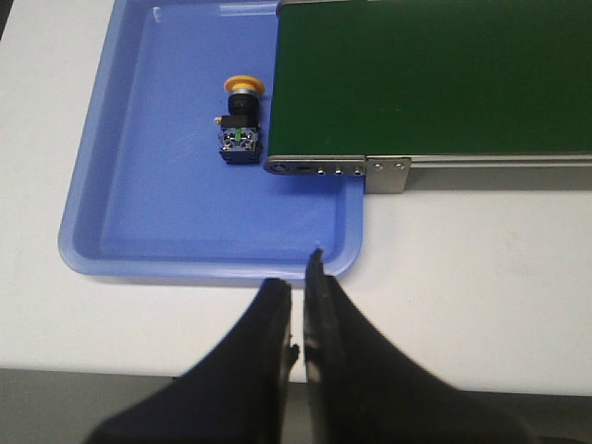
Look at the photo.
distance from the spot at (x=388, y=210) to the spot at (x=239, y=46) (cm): 23
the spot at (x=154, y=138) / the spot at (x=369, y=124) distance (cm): 22
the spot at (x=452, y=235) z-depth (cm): 37
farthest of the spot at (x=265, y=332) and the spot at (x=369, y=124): spot at (x=369, y=124)
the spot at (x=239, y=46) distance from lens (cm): 47
